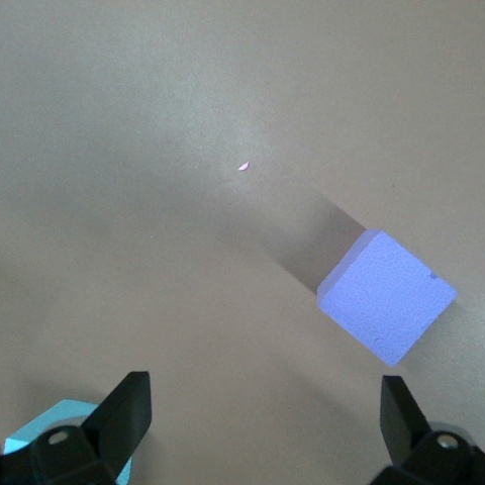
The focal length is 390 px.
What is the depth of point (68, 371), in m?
0.315
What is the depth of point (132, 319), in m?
0.309
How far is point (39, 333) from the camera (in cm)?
31.6
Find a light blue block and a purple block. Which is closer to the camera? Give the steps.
Light blue block: pixel (69, 411), depth ≈ 29.8 cm
Purple block: pixel (381, 293), depth ≈ 23.1 cm
Comparison: 23.1 < 29.8
Closer: purple block
